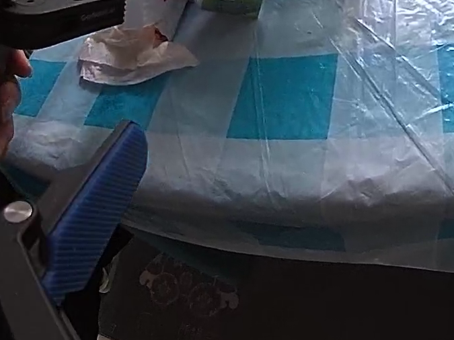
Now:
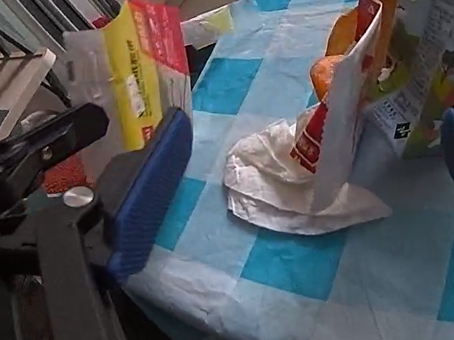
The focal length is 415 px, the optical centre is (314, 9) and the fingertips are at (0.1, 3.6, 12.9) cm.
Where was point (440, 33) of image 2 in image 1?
out of view
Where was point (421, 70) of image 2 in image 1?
out of view
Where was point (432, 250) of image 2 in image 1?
[228, 87]
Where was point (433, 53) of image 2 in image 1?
out of view
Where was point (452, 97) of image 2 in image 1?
out of view
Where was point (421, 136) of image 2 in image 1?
out of view
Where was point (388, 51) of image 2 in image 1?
out of view
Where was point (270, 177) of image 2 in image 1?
[113, 46]
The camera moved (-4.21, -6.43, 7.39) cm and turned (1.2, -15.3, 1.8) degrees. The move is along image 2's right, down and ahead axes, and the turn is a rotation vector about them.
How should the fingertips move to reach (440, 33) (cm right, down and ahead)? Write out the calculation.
Match in image 1: out of view, so can't triangulate
Estimated depth ≈ 18.3 cm
Right of the camera = (x − centre x) × depth / focal length = (440 − 314) × 18.3 / 415 = 5.6 cm
Down from the camera = (y − centre y) × depth / focal length = (33 − 9) × 18.3 / 415 = 1.1 cm
From the fingertips = (right, down, depth) − fingertips = (5.6, 1.1, 18.3) − (0.1, 3.6, 12.9) = (5.5, -2.5, 5.4) cm
If I closed now, would that point be between the fingertips? no
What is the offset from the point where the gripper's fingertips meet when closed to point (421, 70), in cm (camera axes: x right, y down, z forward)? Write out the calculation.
Match in image 1: out of view, so can't triangulate
Estimated depth ≈ 19.0 cm
Right of the camera = (x − centre x) × depth / focal length = (421 − 314) × 19.0 / 415 = 4.9 cm
Down from the camera = (y − centre y) × depth / focal length = (70 − 9) × 19.0 / 415 = 2.8 cm
From the fingertips = (right, down, depth) − fingertips = (4.9, 2.8, 19.0) − (0.1, 3.6, 12.9) = (4.8, -0.8, 6.1) cm
If I closed now, would that point be between the fingertips? no
